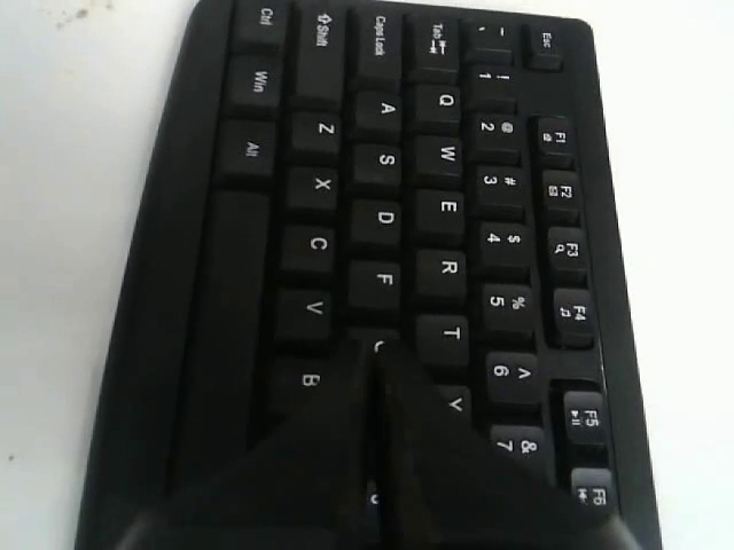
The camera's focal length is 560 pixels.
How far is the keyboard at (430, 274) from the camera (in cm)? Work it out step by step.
Actual size ≈ 14.5 cm
Opposite edges: (126, 275), (622, 274)
Apparent size = √((622 − 126)² + (275 − 274)²) = 496 px
Depth = focal length × actual size / apparent size = 560 × 14.5 / 496 = 16.4 cm
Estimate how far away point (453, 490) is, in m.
0.06
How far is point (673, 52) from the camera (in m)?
0.23
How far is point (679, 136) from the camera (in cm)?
21.6
